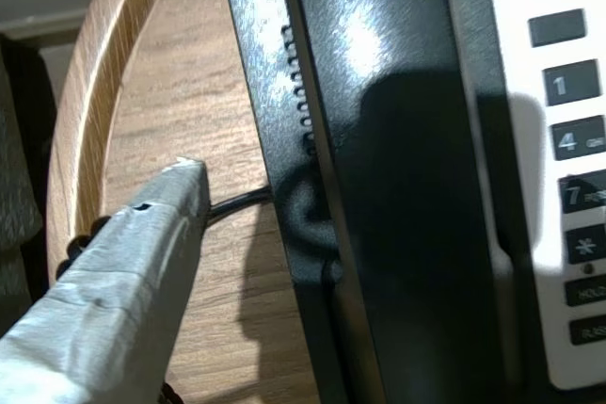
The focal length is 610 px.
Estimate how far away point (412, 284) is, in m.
0.15
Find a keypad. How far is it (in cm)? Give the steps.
Pixel: (578, 137)
Endpoints: (552, 143), (605, 132)
Span in pixels = √((605 − 552)² + (143 − 132)²) = 54 px
True span ≈ 1.5 cm
Depth = focal length × true span ÷ span in pixels = 610 × 1.5 ÷ 54 = 16.9 cm
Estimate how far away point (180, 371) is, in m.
0.22
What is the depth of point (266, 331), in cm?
21.6
